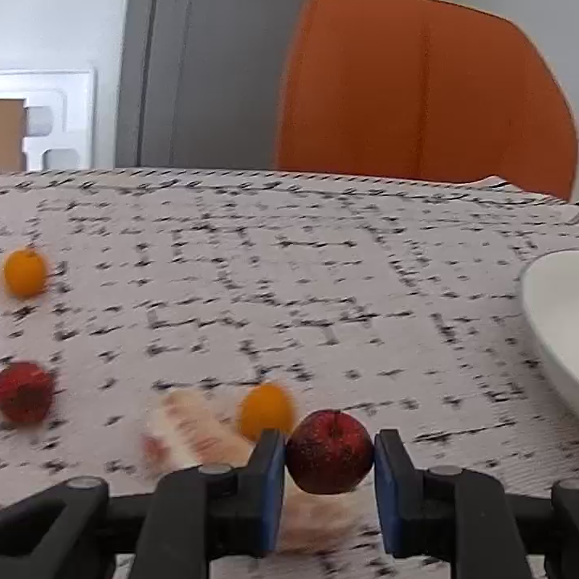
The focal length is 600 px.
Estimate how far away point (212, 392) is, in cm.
24.8
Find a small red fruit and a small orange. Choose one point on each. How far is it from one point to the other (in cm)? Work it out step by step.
Small red fruit: at (331, 449), depth ≈ 13.9 cm
Small orange: at (23, 268), depth ≈ 27.0 cm
Offset in the image plane ≈ 16.3 cm
Depth offset = 27.0 - 13.9 = 13.1 cm
Distance = sqrt(offset in the image plane^2 + depth offset^2) = sqrt(16.3^2 + 13.1^2) = 20.9 cm
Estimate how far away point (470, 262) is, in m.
0.396
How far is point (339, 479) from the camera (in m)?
0.139
